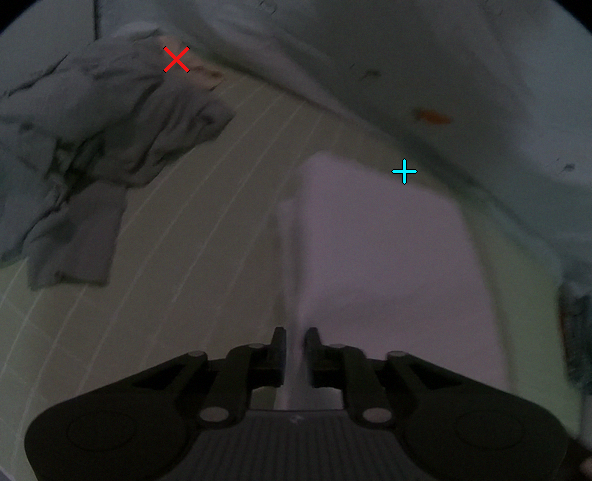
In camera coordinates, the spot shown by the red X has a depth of 0.314 m.
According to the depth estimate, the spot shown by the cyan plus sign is 0.425 m from the camera.
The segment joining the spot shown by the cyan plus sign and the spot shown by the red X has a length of 0.416 m.
